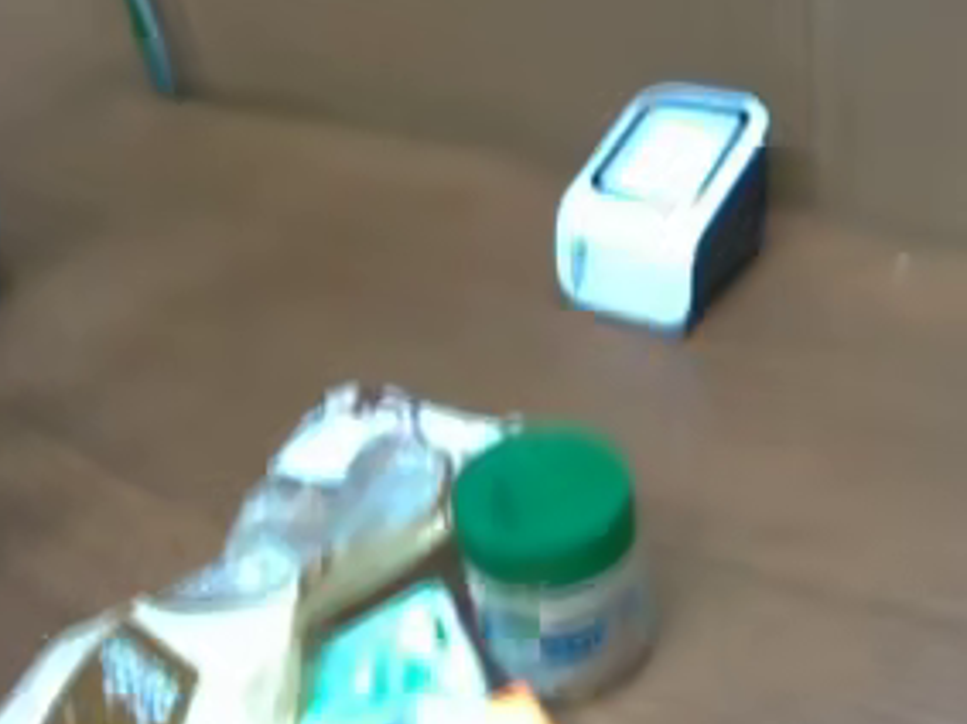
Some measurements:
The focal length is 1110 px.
<question>Is the scanner over 30 centimeters across? Return a boolean.</question>
<answer>false</answer>
<question>which way must the scanner travel sideways to end up centred in the photo?</question>
<answer>left</answer>
<question>Look at the scanner. Is the jar farther from the camera than that, or closer?</question>
<answer>closer</answer>
<question>Is the jar down or up from the scanner, going by the image?</question>
<answer>down</answer>
